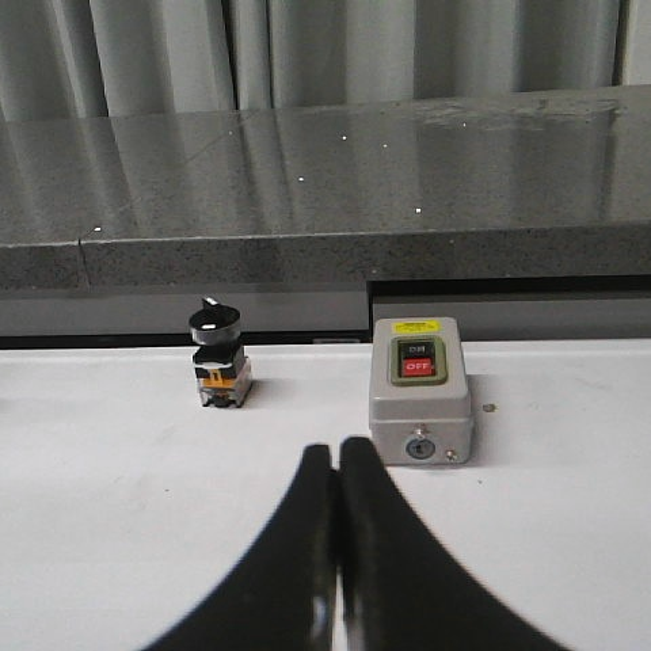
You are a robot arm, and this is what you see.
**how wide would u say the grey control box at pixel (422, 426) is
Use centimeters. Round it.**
The grey control box at pixel (422, 426): about 6 centimeters.

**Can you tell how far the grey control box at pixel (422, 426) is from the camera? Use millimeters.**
The depth is 381 millimeters.

